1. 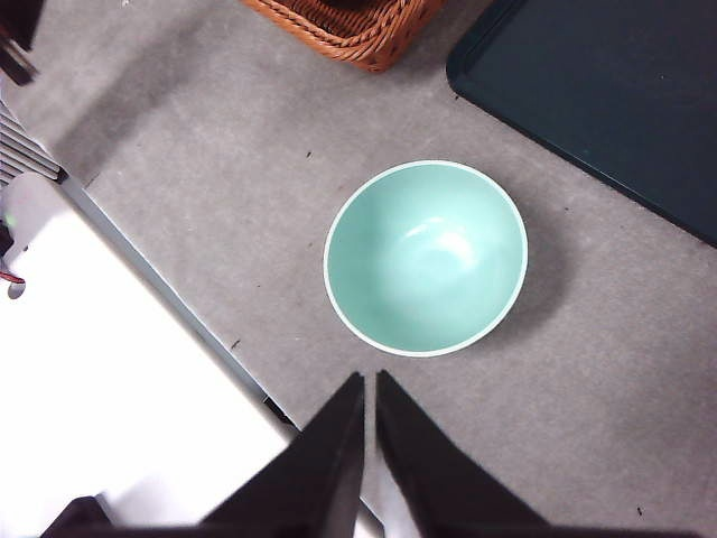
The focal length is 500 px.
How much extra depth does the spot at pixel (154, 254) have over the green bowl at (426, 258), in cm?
7.2

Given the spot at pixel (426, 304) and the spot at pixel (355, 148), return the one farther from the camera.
spot at pixel (355, 148)

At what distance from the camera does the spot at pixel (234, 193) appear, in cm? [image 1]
41.2

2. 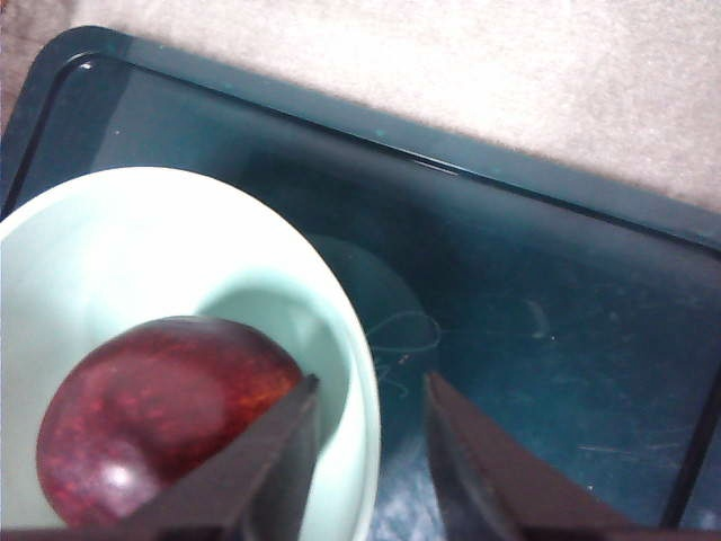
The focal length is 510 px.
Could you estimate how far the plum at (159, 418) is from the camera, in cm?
10.7

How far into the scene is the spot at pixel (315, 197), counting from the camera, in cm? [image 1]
39.0

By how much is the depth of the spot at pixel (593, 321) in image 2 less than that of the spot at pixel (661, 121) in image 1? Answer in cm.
18.0

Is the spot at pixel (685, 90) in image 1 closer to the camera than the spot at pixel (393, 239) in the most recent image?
no

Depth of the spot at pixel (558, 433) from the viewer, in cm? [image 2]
14.8

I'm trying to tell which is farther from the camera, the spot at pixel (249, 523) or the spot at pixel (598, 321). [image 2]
spot at pixel (598, 321)

